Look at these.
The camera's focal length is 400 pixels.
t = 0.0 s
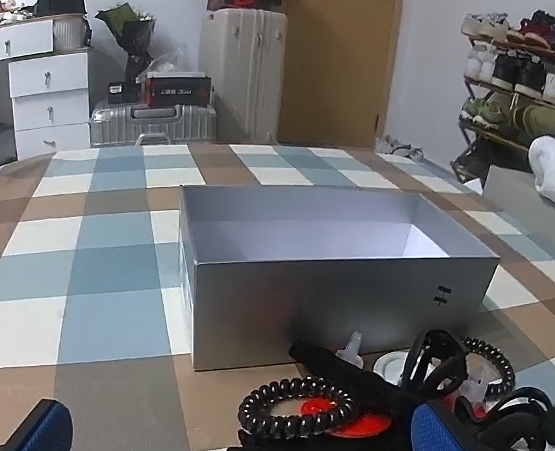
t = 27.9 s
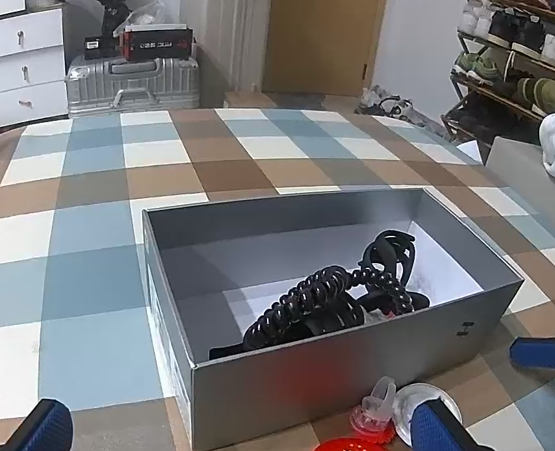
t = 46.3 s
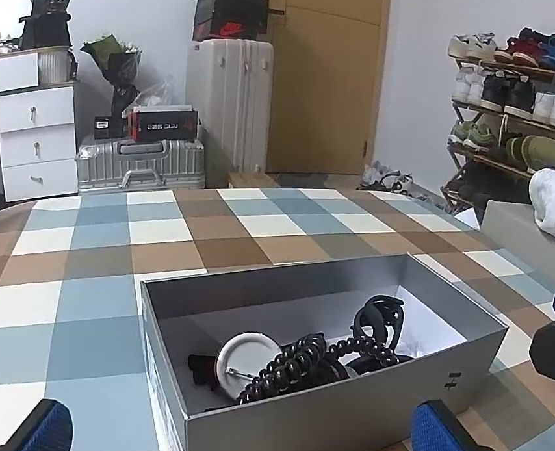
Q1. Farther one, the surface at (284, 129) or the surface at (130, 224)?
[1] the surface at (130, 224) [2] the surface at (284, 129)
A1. [2] the surface at (284, 129)

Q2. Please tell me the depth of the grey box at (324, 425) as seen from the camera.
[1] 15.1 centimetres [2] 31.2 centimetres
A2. [1] 15.1 centimetres

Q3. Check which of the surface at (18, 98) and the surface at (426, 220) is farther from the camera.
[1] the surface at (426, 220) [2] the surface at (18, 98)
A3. [2] the surface at (18, 98)

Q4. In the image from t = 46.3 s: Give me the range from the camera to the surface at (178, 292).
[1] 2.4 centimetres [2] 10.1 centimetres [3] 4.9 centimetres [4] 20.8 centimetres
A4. [4] 20.8 centimetres

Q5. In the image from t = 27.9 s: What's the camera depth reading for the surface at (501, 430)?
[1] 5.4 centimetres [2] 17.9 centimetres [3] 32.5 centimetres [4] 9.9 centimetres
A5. [2] 17.9 centimetres

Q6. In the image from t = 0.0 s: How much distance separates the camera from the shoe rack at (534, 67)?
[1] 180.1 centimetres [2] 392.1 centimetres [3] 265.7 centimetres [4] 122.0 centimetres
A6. [4] 122.0 centimetres

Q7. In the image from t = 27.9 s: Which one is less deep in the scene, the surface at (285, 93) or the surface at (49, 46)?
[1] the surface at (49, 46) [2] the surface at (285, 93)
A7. [1] the surface at (49, 46)

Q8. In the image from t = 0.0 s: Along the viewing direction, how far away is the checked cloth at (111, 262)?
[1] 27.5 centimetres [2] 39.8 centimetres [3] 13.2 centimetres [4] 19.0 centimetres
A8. [1] 27.5 centimetres

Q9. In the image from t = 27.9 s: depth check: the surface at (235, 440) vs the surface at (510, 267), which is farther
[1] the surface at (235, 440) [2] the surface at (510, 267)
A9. [2] the surface at (510, 267)

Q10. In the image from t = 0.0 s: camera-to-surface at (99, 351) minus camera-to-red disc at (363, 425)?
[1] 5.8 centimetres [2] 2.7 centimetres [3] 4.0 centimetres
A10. [3] 4.0 centimetres

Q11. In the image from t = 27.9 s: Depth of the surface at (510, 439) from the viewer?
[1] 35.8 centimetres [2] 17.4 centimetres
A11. [2] 17.4 centimetres

